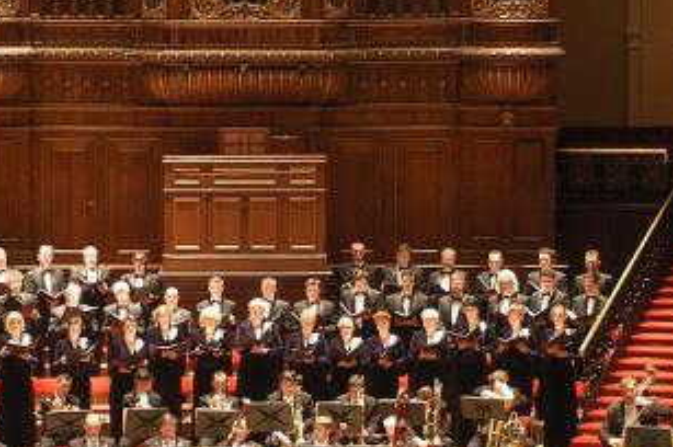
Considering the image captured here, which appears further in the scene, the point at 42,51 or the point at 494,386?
the point at 42,51

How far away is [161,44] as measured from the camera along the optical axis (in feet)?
80.4

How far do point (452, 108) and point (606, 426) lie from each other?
5924 mm

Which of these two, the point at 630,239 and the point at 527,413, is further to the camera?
the point at 630,239

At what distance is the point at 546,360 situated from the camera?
69.3 ft

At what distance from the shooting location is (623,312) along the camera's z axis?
2265cm

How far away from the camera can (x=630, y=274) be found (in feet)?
75.4

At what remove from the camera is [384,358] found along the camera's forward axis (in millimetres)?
20924

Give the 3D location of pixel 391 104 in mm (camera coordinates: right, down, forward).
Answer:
(534, -1164, 24939)

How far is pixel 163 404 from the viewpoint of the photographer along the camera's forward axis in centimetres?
2075

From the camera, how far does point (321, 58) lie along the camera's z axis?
24.4 meters

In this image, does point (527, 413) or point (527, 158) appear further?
point (527, 158)

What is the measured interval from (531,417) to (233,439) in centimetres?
309

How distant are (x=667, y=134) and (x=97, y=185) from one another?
19.0ft

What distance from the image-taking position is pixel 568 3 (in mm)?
27389

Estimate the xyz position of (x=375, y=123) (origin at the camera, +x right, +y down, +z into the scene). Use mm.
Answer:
(385, -973, 24979)

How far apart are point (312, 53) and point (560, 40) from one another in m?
4.05

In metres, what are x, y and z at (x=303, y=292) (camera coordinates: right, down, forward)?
(-0.30, 0.64, 23.52)

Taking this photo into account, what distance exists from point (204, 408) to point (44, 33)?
6.79m

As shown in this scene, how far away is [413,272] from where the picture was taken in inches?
870

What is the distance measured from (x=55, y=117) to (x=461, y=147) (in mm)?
3971
